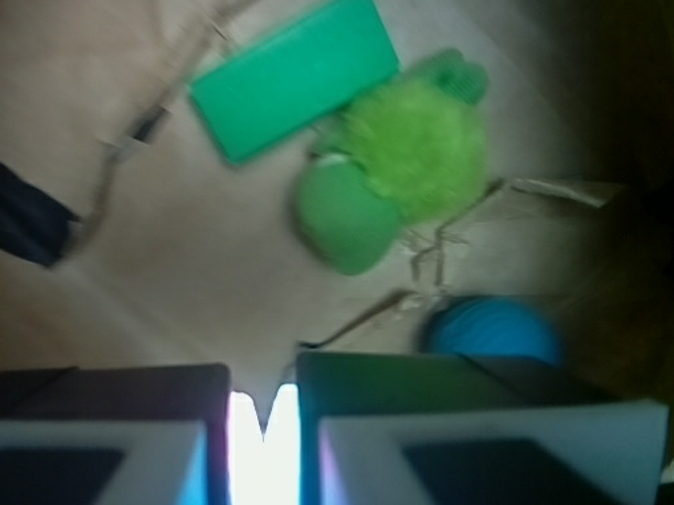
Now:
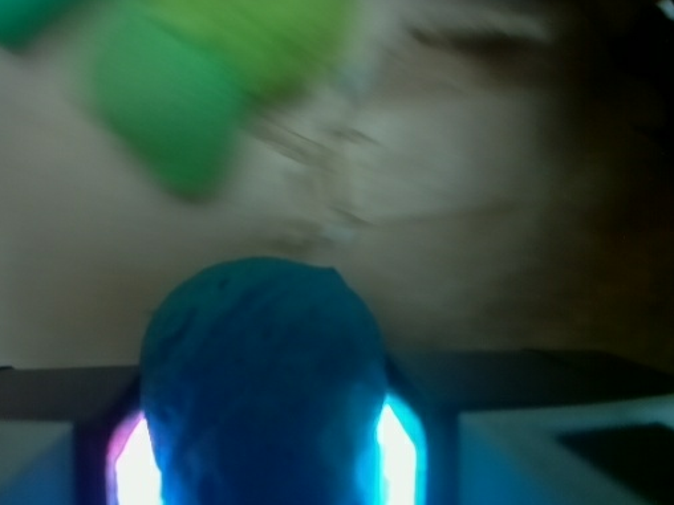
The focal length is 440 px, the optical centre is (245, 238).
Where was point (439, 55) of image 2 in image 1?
[526, 195]
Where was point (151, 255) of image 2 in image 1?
[303, 304]
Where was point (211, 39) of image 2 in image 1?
[397, 200]
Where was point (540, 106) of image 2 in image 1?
[589, 234]
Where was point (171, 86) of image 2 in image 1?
[366, 223]
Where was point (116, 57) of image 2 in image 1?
[334, 202]
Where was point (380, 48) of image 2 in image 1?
[485, 185]
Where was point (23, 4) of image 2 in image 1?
[259, 144]
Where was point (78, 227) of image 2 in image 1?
[256, 281]
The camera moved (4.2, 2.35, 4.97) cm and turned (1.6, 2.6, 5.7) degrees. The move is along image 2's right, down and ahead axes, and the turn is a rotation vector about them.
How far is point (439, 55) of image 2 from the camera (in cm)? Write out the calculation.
Same point in image 1: (526, 195)
Lens distortion: too large to triangulate
Depth ≈ 10.0 cm
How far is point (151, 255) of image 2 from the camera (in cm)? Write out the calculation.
Same point in image 1: (303, 304)
Lens distortion: small
Corrected for the turn = (303, 304) rotated by (-1.6, -2.6, -5.7) degrees = (290, 311)
Shift in x = 290 − 151 = 139 px
Pixels from centre = 290 − 245 = 45 px
Depth = (focal length × move right − pixels from centre × move ahead) / shift = (440 × 4.2 − 45 × 4.97) / 139 = (1848 − 223.65) / 139 = 1624.35 / 139 = 11.7 cm
